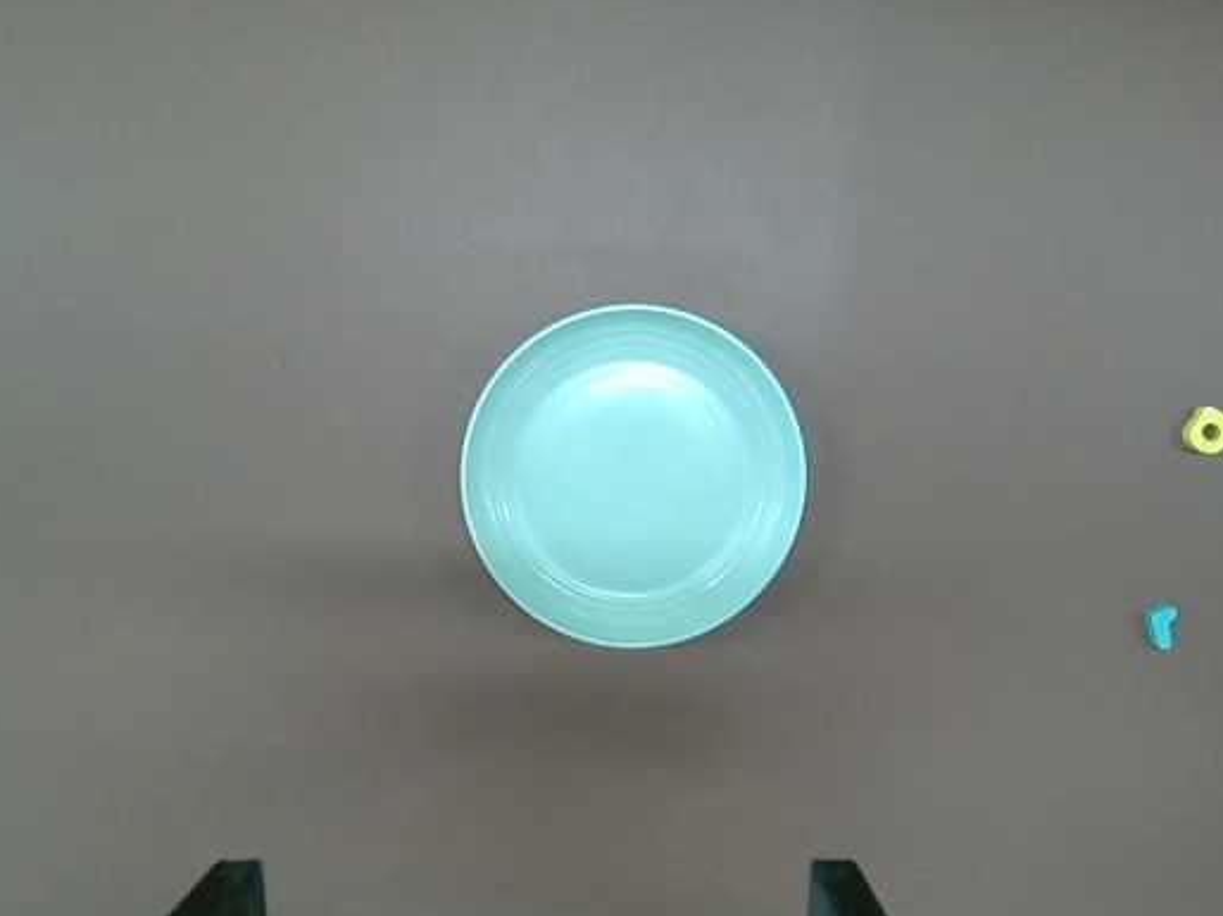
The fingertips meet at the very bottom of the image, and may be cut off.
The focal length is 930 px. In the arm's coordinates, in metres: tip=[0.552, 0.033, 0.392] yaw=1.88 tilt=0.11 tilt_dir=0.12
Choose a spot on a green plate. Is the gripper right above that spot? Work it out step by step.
Green plate: pixel (634, 460)
Going straight down, the gripper lands at: (593, 510)
Error right in the image ≈ 0.025 m
Error up in the image ≈ 0.030 m
Image right, in the arm's axes = (cos(yaw), sin(yaw)) = (cos(1.88), sin(1.88)) = (-0.304, 0.953)
Image up, in the arm's axes = (-sin(yaw), cos(yaw)) = (-0.953, -0.304)
Move = error right * image right + error up * image up = 0.025 * (-0.304, 0.953) + 0.030 * (-0.953, -0.304) = (-0.036, 0.015) m
New position = tip + move = (0.552, 0.033) + (-0.036, 0.015) = (0.516, 0.048) m
Distance to move = sqrt((-0.036)^2 + 0.015^2) = 0.039 m
Lined up (within 0.02 m)? 0.039 >= 0.02, so no
